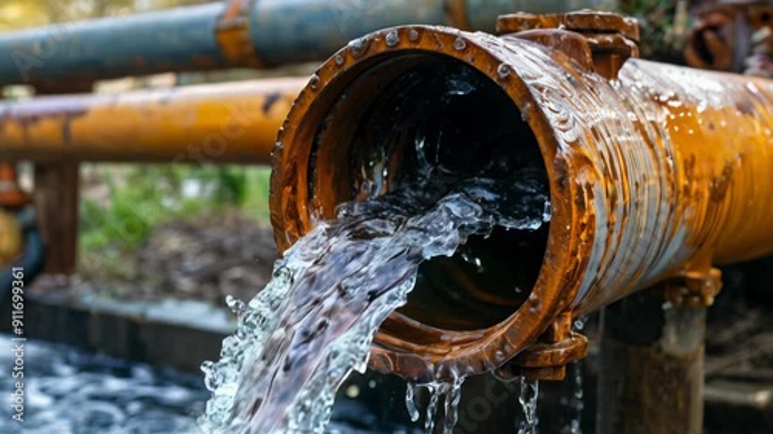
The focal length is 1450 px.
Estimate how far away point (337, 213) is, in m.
1.674
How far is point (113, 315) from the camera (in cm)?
344.3
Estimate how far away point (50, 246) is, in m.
3.931
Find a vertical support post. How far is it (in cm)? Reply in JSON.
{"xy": [59, 198], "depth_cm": 391.3}
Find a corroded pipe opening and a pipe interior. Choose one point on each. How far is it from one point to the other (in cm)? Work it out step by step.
Corroded pipe opening: pixel (387, 152), depth ≈ 171.3 cm
Pipe interior: pixel (446, 152), depth ≈ 175.5 cm
Gap in the image plane ≈ 7.1 cm
Depth gap = 175.5 - 171.3 = 4.2 cm
Total distance = √(gap in the image plane² + depth gap²) = √(7.1² + 4.2²) = 8.2 cm
